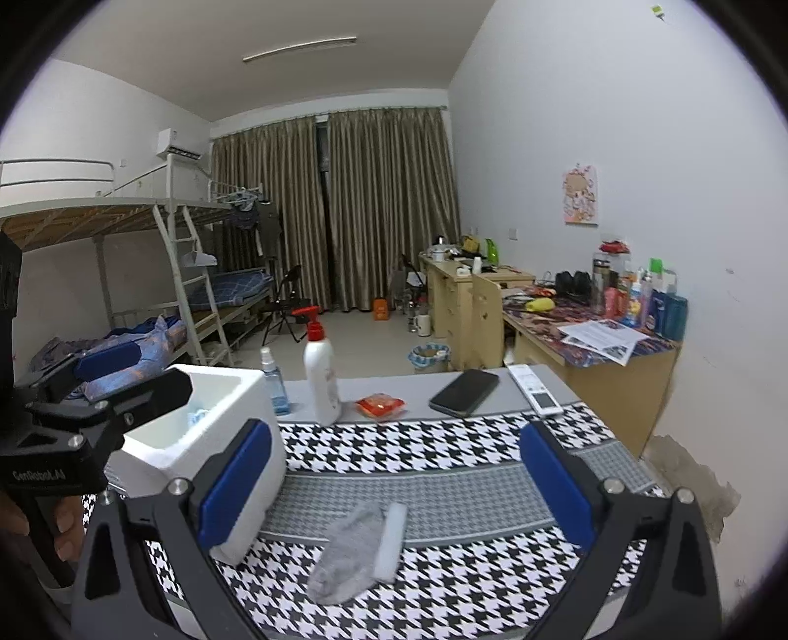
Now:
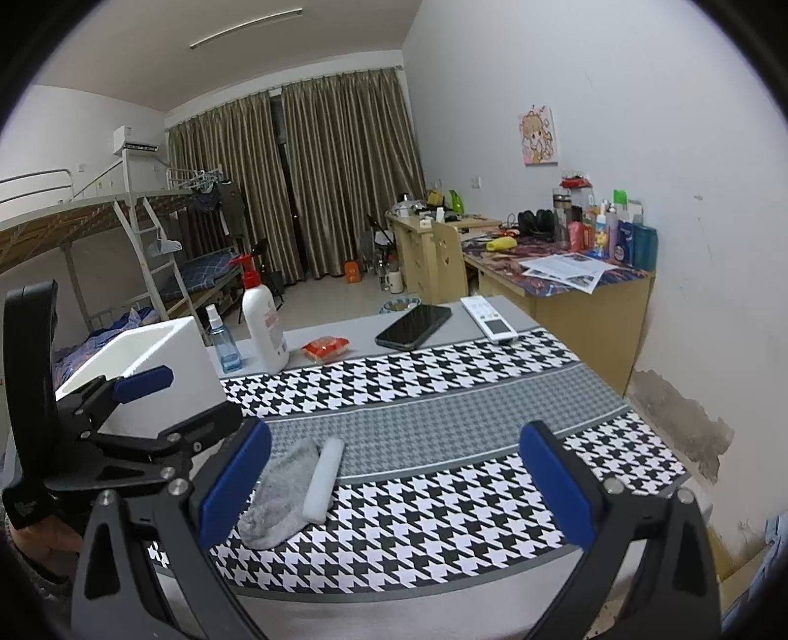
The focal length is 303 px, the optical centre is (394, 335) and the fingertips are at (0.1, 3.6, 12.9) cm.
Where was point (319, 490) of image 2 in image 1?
[387, 553]
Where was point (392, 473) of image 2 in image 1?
[453, 539]
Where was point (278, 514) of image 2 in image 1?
[346, 574]
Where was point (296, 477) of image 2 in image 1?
[363, 540]
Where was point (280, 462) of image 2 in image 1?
[346, 524]
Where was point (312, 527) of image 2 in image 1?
[380, 586]
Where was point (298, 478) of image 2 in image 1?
[365, 540]
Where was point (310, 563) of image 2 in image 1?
[378, 618]
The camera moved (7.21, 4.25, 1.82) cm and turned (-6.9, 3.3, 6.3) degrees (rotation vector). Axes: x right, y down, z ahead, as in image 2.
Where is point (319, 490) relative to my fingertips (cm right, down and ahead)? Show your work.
In image 1: (387, 553)
Lens distortion: too large to triangulate
Depth by eye ≈ 25.0 cm
Right of the camera ≈ -7.0 cm
Down from the camera ≈ 14.5 cm
Offset = (right, down, depth) − fingertips = (-7.0, 14.5, 25.0) − (0.1, 3.6, 12.9) = (-7.1, 10.9, 12.1) cm
Is that point where the fingertips would close? no
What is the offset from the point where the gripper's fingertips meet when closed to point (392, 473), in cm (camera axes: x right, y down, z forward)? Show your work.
In image 1: (453, 539)
Lens distortion: too large to triangulate
Depth by eye ≈ 27.9 cm
Right of the camera ≈ -0.2 cm
Down from the camera ≈ 13.8 cm
Offset = (right, down, depth) − fingertips = (-0.2, 13.8, 27.9) − (0.1, 3.6, 12.9) = (-0.3, 10.2, 15.0) cm
Is that point where the fingertips would close? no
